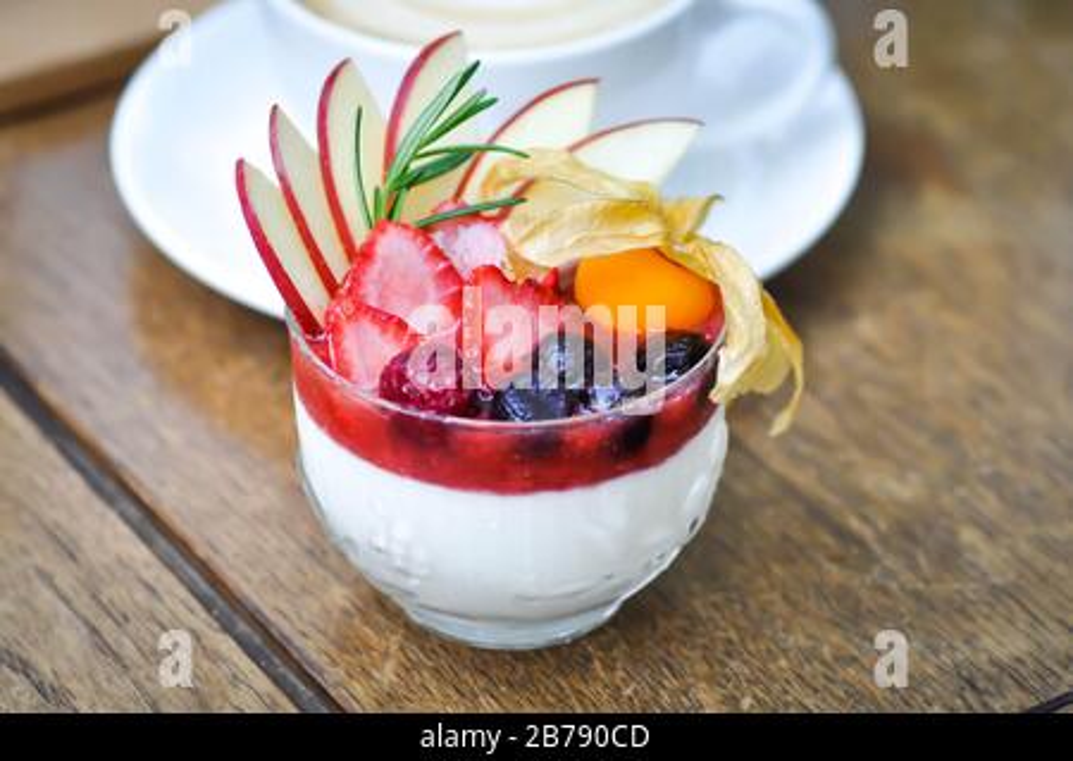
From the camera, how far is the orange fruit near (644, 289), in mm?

Depth: 493 mm.

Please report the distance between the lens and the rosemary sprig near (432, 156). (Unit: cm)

Estimated at 52.3 cm.

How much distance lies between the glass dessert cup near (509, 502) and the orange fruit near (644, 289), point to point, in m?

It comes to 0.048 m.

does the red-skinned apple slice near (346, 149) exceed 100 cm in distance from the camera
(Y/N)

N

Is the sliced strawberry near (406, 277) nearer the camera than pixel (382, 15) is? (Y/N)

Y

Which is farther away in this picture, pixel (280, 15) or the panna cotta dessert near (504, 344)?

That would be pixel (280, 15).

